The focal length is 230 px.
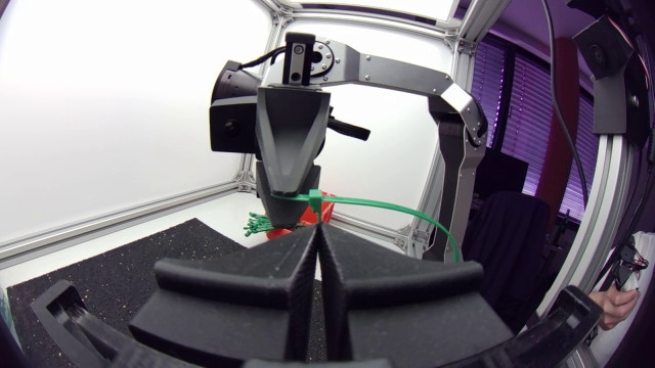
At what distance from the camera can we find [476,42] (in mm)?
555

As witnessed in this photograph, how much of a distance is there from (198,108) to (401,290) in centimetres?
75.2

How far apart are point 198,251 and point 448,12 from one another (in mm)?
957

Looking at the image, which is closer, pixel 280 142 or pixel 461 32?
pixel 280 142

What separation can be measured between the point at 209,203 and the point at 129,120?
0.396m

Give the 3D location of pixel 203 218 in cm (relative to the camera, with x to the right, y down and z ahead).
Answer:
(-34.1, 15.3, 62.0)

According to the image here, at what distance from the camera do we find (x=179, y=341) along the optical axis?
0.024 meters

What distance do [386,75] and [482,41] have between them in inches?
111.86

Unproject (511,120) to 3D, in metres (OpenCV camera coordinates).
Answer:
(2.143, -0.519, 1.876)

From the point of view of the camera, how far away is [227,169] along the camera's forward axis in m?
0.870

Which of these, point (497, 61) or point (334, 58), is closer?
point (334, 58)

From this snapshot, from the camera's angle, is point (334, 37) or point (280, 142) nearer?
point (280, 142)

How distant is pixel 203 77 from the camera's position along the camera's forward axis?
622 mm

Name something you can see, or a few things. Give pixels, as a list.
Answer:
- tie (389, 208)

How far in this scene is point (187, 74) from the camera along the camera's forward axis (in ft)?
1.842

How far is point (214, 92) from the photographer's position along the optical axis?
0.226 m

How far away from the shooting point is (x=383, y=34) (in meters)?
0.722

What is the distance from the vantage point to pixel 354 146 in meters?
0.808
